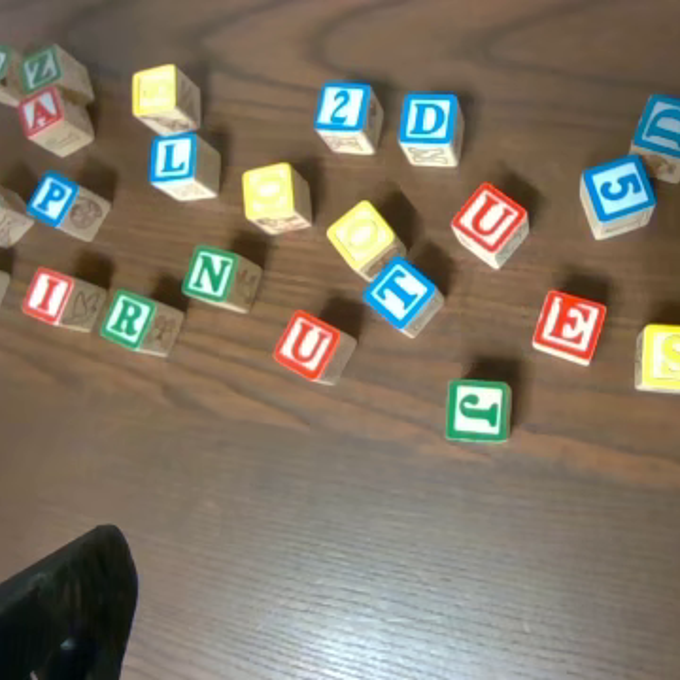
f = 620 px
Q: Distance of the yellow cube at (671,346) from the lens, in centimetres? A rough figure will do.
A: 29
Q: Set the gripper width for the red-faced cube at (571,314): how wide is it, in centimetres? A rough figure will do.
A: 3
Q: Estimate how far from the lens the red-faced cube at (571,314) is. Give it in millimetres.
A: 307
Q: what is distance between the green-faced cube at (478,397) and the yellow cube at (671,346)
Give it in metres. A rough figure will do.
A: 0.10
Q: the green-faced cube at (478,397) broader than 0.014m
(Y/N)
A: Y
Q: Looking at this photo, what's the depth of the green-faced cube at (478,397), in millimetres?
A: 310
